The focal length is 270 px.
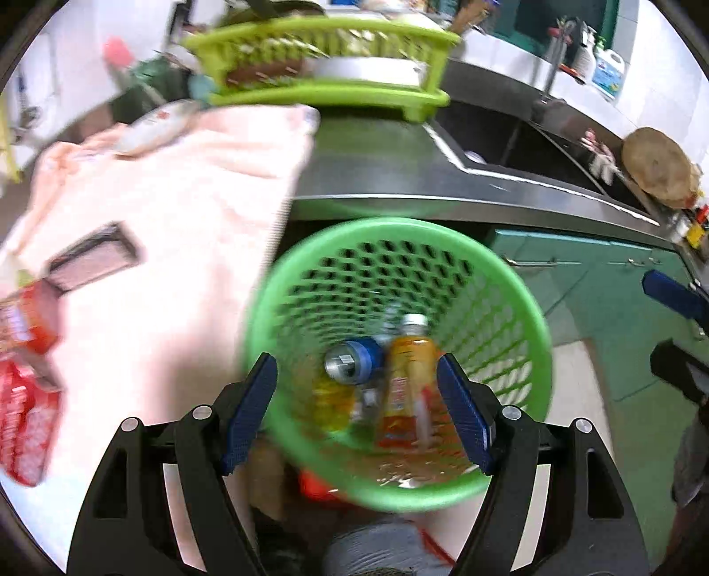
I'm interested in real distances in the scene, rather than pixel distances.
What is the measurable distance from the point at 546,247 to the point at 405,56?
14.63 inches

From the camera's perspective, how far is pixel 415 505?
0.448 ft

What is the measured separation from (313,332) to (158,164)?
0.323 meters

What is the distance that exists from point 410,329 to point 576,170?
0.572m

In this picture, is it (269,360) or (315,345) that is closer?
(269,360)

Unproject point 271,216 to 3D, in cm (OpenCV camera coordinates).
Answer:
(-8.2, -6.8, 25.0)

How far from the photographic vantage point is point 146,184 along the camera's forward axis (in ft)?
0.830

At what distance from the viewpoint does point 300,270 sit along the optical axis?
0.833ft

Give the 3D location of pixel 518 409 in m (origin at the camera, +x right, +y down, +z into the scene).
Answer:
(0.053, 0.040, 0.072)

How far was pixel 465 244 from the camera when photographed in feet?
0.919

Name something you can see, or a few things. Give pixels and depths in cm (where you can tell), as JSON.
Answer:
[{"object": "pink towel", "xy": [177, 177], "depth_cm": 25.6}, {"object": "blue can", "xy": [355, 361], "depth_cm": 34.1}, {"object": "yellow-and-red bottle", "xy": [406, 390], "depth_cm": 29.3}, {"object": "dark flat box", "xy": [93, 262]}, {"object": "green bin", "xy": [523, 310], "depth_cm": 24.4}]

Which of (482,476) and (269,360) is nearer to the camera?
(269,360)

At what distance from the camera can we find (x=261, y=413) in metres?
0.092

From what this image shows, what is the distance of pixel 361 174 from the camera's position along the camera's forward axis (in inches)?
11.48

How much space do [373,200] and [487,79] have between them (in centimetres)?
64.5

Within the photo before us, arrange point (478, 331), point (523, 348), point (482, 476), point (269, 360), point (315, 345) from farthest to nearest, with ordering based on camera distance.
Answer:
point (315, 345), point (478, 331), point (523, 348), point (482, 476), point (269, 360)

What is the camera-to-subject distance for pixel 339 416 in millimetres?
365

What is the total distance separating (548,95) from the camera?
0.502 metres
